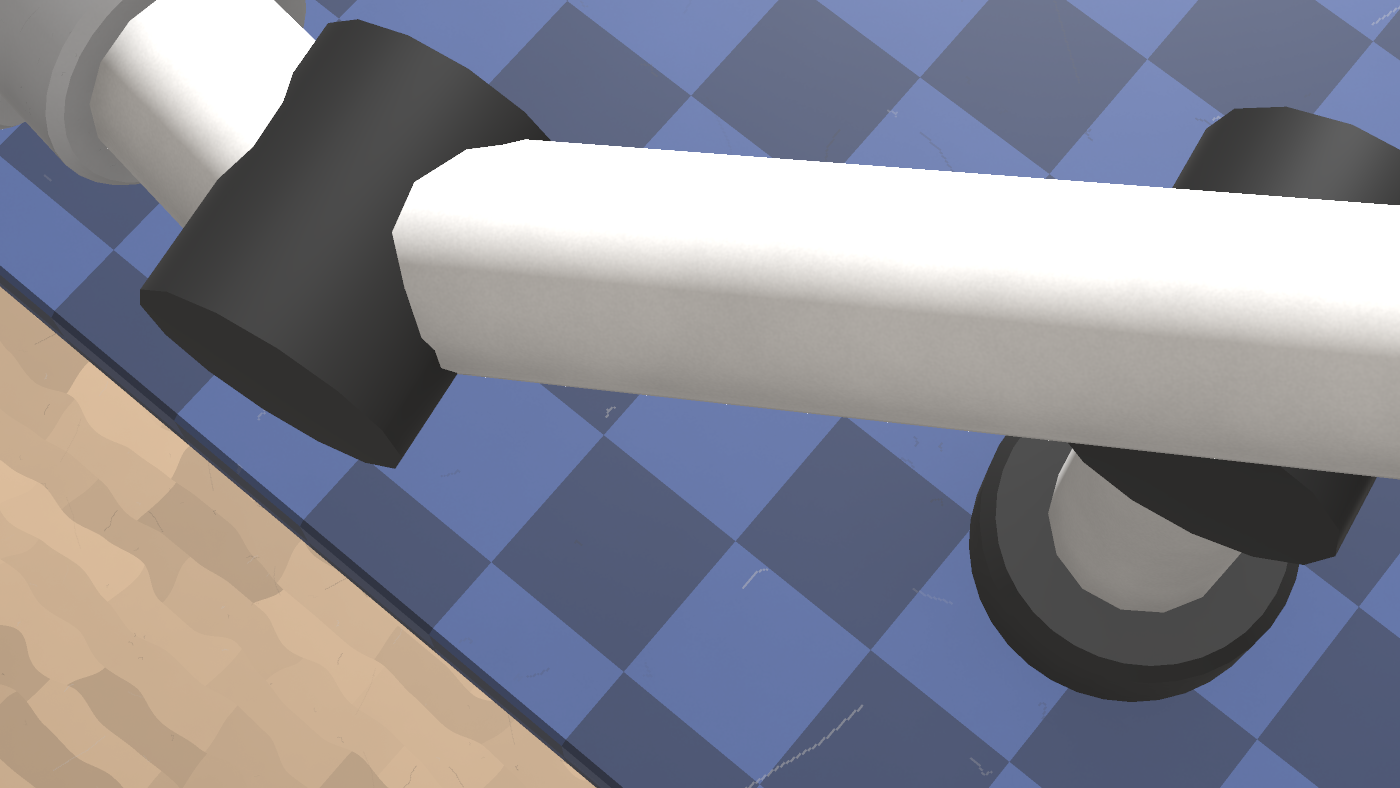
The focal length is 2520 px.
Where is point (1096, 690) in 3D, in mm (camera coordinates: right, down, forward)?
(112, 84, 715)

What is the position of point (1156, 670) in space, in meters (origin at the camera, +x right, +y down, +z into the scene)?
(0.126, 0.076, 0.695)

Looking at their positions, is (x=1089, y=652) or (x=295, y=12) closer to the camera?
(x=295, y=12)

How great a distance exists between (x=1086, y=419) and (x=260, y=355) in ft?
0.583

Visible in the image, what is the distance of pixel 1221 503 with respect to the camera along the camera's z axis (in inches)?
21.80

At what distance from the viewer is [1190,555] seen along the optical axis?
64.0 cm

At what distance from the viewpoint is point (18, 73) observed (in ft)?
1.924

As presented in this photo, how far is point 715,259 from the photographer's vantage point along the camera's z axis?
515 mm

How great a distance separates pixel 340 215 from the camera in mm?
538

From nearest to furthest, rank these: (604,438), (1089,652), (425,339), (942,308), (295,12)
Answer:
(942,308), (425,339), (295,12), (1089,652), (604,438)

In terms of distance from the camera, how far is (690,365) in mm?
525

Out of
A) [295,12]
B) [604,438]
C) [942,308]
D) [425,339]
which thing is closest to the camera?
[942,308]

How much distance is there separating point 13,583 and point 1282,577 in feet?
3.558

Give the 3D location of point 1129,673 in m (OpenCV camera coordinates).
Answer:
(0.118, 0.077, 0.696)

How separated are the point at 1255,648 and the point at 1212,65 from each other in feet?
0.609

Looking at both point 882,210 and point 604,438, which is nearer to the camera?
point 882,210

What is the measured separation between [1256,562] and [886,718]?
0.114m

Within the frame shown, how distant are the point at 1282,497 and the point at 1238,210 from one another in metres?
0.073

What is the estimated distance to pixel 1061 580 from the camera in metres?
0.702

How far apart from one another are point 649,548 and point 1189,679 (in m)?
0.159

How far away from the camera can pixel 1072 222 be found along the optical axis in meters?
0.497

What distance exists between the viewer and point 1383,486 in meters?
0.748
